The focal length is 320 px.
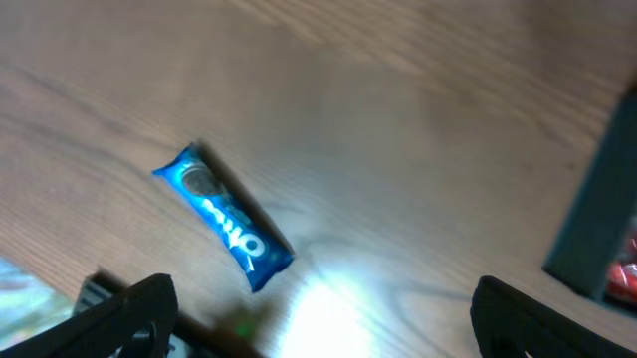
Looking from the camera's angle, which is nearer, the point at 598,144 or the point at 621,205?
the point at 621,205

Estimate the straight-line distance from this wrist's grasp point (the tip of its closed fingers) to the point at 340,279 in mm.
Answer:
287

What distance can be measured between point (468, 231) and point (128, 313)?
1.092 ft

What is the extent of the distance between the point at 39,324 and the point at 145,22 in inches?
17.36

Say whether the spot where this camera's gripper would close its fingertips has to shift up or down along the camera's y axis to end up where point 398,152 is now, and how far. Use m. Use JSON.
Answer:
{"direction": "up", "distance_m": 0.063}

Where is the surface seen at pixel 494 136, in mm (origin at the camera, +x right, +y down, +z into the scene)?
(178, -44, 331)

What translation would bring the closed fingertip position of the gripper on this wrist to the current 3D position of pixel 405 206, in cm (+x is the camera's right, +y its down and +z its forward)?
(9.3, -0.5, 25.6)

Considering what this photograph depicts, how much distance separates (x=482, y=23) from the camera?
0.328 metres

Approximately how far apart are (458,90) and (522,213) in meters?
0.142

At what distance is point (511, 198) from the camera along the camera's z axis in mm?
330

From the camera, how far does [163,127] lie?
40.5 centimetres

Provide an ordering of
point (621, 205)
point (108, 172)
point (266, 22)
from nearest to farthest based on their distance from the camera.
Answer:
point (621, 205), point (266, 22), point (108, 172)

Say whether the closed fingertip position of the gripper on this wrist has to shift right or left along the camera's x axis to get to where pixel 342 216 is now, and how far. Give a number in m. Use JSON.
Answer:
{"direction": "right", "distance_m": 0.026}

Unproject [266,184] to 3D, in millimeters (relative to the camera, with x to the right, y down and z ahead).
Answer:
(-64, 6, 382)

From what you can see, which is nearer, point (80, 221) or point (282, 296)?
point (282, 296)

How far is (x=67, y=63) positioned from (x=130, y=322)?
499 millimetres

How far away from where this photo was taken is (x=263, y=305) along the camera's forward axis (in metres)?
0.389

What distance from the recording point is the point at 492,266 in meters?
0.337

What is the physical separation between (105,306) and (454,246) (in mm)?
334

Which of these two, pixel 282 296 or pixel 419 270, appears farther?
pixel 282 296

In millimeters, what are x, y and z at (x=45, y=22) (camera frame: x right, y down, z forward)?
(-373, -213, 434)

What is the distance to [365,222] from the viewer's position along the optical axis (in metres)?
0.361

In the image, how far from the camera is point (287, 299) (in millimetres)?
383

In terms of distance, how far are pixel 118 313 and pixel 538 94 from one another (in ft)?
1.248

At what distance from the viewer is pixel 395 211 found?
0.354 m

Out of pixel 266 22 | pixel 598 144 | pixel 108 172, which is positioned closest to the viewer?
pixel 598 144

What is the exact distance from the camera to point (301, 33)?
0.366 meters
